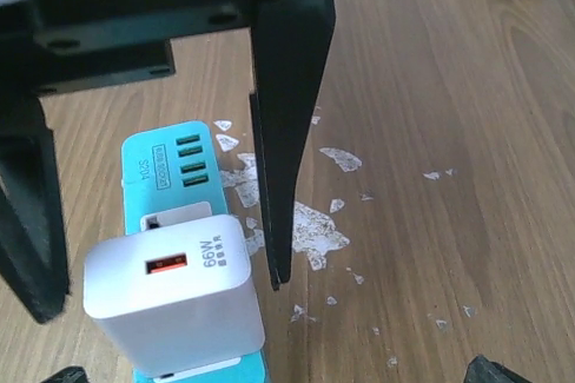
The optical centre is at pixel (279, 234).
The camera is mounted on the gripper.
Estimate the offset from the camera to the white charger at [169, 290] in centimeters, expressed along x right, y down, z forward. (-3.2, 1.6, 13.4)
Tell me the coordinates of the blue cube socket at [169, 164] in the camera's frame of reference, where the axes are x right, y down, z forward, in centimeters. (-5.7, -3.6, 23.6)
